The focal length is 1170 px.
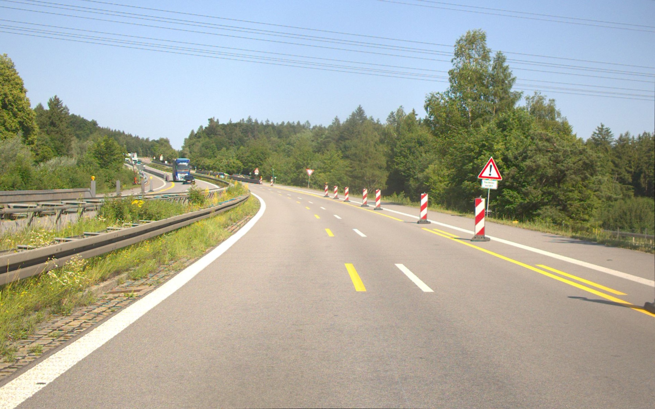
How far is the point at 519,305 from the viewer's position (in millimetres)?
14480

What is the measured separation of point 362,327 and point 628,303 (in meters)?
4.32

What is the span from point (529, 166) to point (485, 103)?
15.6 meters

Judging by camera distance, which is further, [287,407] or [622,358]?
[622,358]

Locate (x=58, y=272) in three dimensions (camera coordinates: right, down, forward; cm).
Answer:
(-312, 84, 1367)

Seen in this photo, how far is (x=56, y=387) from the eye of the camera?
8.56 metres

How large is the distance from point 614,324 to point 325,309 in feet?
11.1

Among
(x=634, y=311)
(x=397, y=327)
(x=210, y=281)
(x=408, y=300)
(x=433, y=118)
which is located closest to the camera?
(x=397, y=327)

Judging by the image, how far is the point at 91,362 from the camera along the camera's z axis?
9654mm

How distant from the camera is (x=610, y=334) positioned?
1179cm

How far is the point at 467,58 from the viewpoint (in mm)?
78709

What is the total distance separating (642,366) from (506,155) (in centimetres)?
5382

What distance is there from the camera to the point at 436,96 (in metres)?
79.3

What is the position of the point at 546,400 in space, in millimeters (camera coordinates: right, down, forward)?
(1553, 1397, 8207)

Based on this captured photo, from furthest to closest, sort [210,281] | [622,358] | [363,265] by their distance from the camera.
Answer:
[363,265] → [210,281] → [622,358]

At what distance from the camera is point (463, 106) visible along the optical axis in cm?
7686

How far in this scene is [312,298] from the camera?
1532cm

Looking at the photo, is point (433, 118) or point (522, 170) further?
point (433, 118)

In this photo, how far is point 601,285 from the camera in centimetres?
1731

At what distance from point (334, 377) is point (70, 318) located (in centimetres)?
486

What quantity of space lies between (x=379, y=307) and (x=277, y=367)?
4.74m

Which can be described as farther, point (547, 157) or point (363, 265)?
point (547, 157)

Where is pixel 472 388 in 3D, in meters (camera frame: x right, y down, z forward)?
(1.08, 1.37, 8.61)
